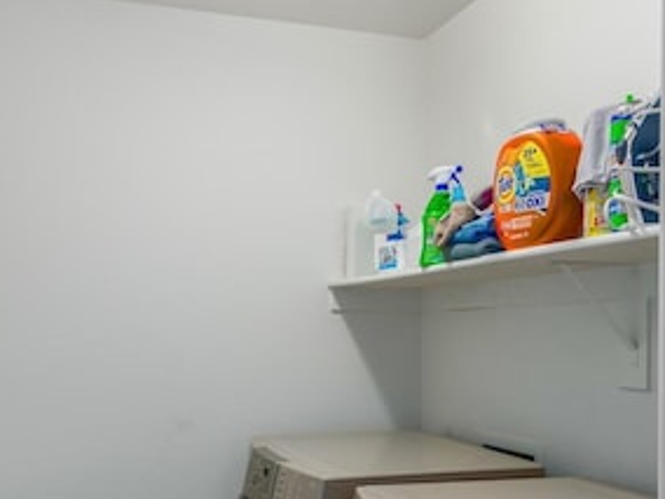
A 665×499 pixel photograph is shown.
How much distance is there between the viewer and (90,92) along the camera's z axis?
7.59ft

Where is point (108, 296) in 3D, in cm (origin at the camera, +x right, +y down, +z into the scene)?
(-76, 16, 226)

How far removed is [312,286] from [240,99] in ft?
2.37

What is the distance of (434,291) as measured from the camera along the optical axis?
105 inches

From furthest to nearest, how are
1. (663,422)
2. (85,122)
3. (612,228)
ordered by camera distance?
(85,122) → (612,228) → (663,422)

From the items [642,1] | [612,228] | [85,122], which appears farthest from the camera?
[85,122]

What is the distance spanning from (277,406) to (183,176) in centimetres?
88

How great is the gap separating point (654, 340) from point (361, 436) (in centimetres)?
101

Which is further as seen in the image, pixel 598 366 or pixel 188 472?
pixel 188 472

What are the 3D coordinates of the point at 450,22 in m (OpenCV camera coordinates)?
(0.40, -0.80, 2.71)

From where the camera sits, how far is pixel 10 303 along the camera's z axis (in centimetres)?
213

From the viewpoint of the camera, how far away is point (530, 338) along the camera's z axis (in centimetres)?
218

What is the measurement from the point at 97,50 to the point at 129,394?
3.86 feet

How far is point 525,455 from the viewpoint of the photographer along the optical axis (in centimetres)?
214

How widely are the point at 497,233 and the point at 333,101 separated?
3.46ft

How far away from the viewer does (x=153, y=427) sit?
2270 mm

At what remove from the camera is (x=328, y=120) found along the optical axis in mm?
2679

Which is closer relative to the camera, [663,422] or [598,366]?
[663,422]

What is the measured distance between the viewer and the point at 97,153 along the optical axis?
2.30 metres

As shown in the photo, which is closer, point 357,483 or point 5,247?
point 357,483

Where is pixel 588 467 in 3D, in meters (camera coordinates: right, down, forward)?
(0.66, 0.58, 1.92)

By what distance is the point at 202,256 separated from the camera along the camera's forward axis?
94.9 inches

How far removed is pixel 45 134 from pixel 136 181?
1.10ft
